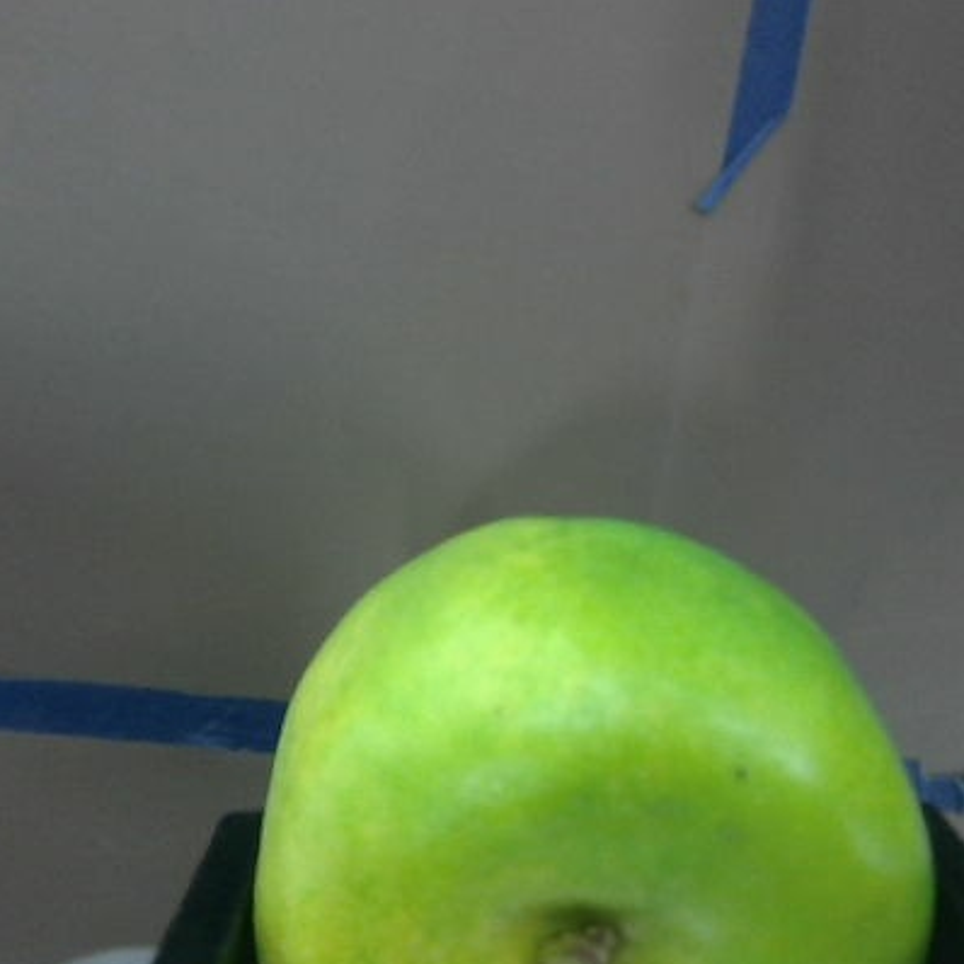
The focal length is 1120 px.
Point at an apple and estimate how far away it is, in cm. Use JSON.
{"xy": [584, 778], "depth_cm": 13.4}
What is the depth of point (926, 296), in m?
0.196
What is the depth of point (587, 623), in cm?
14.4
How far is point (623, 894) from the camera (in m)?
0.137
